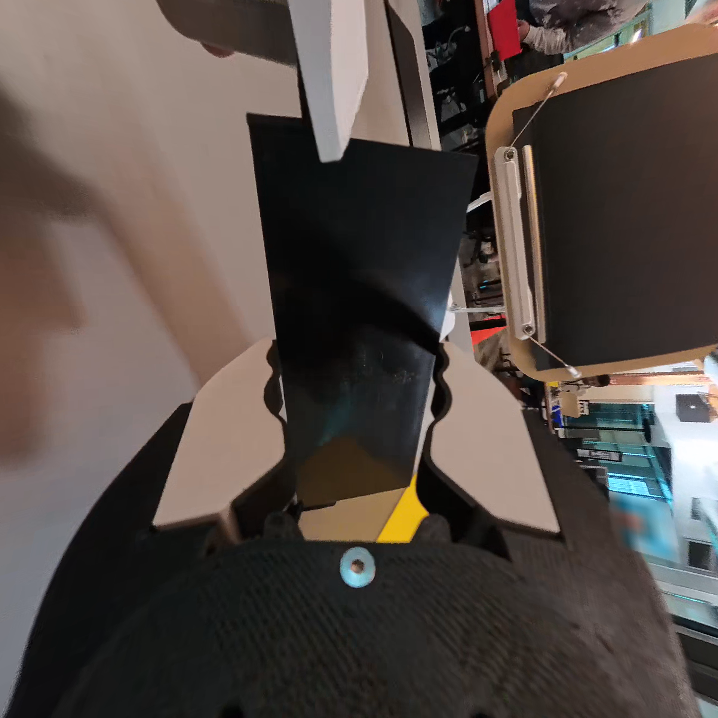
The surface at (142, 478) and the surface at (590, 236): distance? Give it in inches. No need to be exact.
17

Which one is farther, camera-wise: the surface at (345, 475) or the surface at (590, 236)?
surface at (590, 236)

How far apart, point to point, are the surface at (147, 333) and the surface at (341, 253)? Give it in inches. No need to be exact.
5

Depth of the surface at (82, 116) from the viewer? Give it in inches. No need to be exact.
5

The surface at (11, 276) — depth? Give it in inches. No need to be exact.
5

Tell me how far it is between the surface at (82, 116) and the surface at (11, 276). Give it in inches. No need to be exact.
3

